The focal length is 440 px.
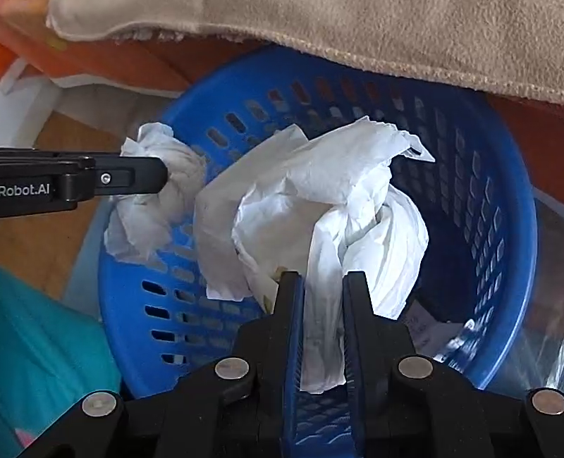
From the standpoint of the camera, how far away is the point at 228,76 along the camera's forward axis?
0.26 meters

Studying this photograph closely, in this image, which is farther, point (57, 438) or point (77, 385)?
point (77, 385)

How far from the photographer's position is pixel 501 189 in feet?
0.61

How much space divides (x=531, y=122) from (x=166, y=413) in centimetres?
21.7

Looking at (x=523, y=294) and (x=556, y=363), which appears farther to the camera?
(x=556, y=363)

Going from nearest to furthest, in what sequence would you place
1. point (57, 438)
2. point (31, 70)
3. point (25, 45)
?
point (57, 438), point (25, 45), point (31, 70)

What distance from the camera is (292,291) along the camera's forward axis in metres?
0.11

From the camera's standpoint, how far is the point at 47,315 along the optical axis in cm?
36.7

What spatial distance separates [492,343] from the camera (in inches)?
6.20

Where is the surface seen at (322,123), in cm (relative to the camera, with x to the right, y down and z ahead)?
(3.0, -7.8, 31.4)

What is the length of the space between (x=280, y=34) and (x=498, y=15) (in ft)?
0.31

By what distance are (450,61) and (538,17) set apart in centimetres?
4.2

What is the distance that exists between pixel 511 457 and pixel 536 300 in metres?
0.36

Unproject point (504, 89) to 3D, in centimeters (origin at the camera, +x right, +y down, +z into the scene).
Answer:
(8.0, -4.9, 13.5)

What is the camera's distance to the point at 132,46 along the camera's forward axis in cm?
34.0

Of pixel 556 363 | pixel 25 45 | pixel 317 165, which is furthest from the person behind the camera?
pixel 25 45

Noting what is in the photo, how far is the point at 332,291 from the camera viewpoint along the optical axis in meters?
0.12

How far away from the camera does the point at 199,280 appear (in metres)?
0.33

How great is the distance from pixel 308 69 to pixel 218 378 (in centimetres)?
22.2

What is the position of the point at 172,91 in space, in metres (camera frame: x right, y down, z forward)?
(-0.119, -0.143, 0.434)

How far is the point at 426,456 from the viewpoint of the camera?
0.06 metres

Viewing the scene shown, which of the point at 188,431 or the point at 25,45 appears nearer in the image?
the point at 188,431

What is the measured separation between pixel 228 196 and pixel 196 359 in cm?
15.6
